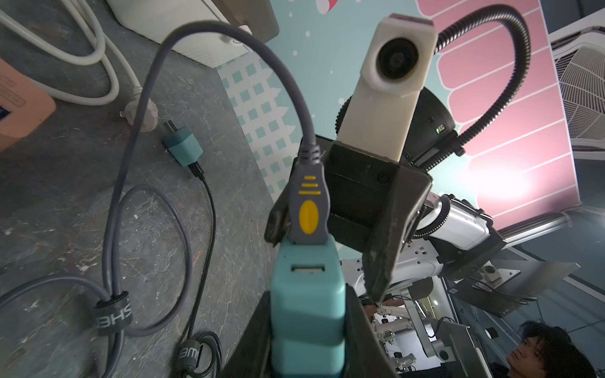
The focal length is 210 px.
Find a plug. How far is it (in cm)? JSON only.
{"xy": [179, 142], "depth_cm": 30.2}
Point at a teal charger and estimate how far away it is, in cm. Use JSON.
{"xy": [318, 318], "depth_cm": 6.9}
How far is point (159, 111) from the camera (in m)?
0.32
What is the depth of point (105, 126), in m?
0.23
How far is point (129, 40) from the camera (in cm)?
31.0
